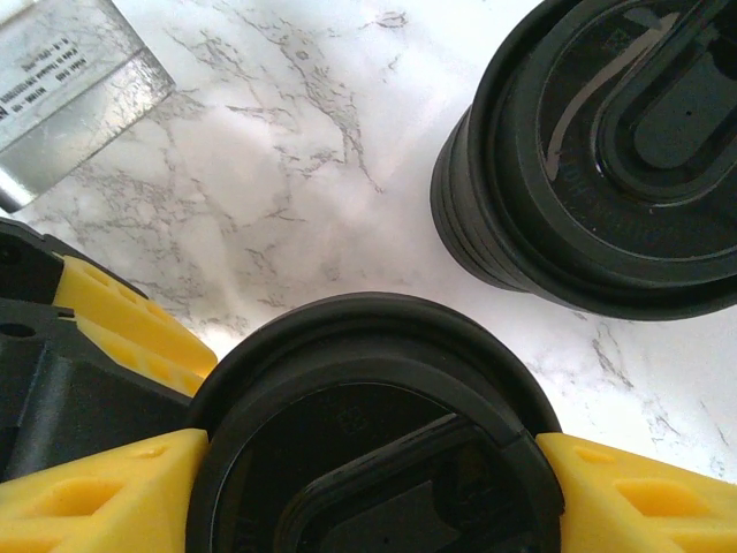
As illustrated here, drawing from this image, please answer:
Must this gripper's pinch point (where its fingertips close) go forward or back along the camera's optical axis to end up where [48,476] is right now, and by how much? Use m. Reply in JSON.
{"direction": "back", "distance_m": 0.022}

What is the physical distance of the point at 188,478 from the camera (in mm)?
83

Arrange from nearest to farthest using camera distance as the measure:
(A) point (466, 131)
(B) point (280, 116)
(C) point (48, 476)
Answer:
1. (C) point (48, 476)
2. (A) point (466, 131)
3. (B) point (280, 116)

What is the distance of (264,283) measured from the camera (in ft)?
0.68

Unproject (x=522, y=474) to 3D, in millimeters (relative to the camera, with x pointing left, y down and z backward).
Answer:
(-26, 33, -77)

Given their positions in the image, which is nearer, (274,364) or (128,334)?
(274,364)

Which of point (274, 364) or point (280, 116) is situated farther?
point (280, 116)

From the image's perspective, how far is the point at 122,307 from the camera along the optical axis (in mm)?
146

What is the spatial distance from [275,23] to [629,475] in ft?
0.71

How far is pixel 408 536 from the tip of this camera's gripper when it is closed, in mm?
17

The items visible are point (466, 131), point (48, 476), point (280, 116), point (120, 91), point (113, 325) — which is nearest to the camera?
point (48, 476)

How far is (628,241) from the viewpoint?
10.1cm

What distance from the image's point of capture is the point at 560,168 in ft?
0.34

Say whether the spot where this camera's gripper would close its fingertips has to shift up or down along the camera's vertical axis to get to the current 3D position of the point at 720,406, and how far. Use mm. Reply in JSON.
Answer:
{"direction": "down", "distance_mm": 24}

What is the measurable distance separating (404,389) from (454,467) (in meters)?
0.02

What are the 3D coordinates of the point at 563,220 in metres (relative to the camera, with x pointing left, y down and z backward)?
(-0.044, -0.014, -0.102)

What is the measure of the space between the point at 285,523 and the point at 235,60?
19.6cm

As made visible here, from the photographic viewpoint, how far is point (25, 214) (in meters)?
0.20

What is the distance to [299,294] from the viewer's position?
0.685ft

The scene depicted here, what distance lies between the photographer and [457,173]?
0.14 meters

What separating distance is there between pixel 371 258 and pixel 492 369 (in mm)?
121

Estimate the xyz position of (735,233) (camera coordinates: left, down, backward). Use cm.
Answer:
(-8.0, -1.0, -9.8)

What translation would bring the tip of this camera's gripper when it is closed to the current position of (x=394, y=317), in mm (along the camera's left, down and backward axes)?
(-5, -28, 0)

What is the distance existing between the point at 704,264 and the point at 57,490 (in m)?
0.13

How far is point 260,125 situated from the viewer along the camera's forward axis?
0.679 ft

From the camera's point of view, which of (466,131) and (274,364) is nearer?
(274,364)

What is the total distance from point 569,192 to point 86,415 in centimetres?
11.3
